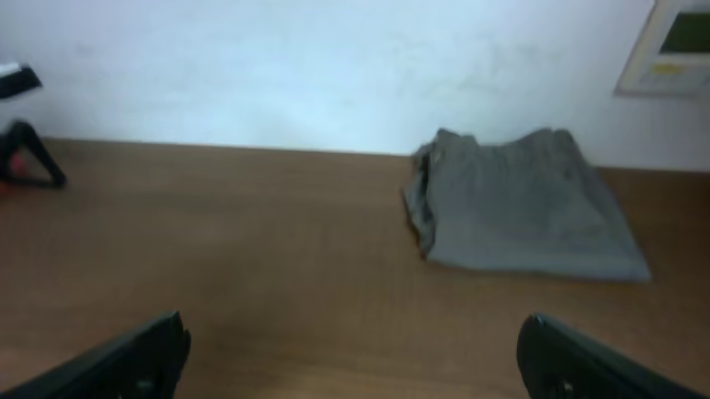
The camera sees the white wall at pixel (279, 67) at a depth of 589 millimeters.
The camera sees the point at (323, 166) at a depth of 631 millimeters.
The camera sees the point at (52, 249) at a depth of 479 millimeters.
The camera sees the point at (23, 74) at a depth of 378 millimeters.
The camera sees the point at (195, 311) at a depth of 402 millimeters.
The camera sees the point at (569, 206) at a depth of 458 millimeters.
